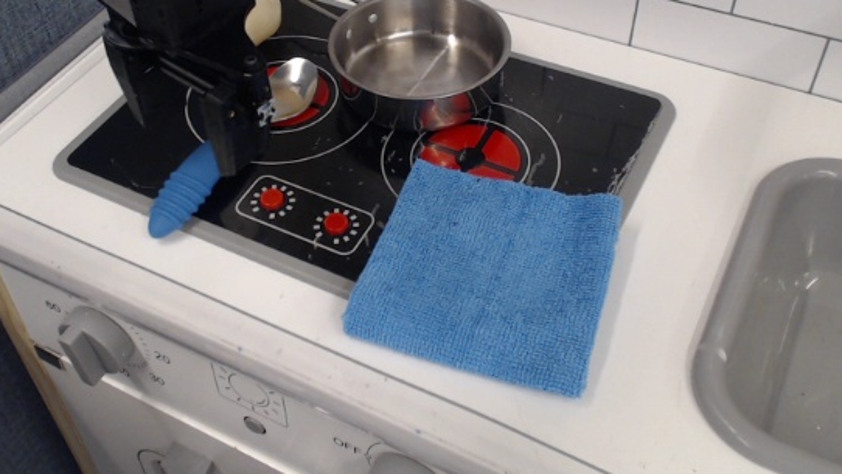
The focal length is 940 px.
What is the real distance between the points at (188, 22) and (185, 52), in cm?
1.2
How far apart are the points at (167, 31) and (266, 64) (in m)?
0.044
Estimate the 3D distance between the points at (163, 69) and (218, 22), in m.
0.040
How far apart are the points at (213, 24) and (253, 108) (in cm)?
4.1
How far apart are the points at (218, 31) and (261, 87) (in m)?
0.033
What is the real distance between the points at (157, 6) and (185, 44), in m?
0.019
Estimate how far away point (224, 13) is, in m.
0.396
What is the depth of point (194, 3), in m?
0.381
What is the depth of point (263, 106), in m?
0.385
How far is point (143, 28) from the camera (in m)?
0.394
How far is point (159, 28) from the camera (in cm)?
38.5
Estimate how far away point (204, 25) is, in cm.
39.0
